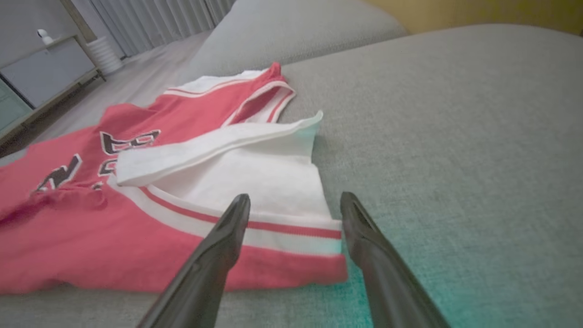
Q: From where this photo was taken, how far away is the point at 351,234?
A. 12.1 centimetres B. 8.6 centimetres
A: B
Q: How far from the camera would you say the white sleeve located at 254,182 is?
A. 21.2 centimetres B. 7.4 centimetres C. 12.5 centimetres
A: C
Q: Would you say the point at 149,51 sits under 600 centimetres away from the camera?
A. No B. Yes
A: B
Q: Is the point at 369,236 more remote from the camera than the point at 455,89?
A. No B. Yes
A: A
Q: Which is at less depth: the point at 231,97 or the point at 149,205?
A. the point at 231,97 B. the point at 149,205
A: B
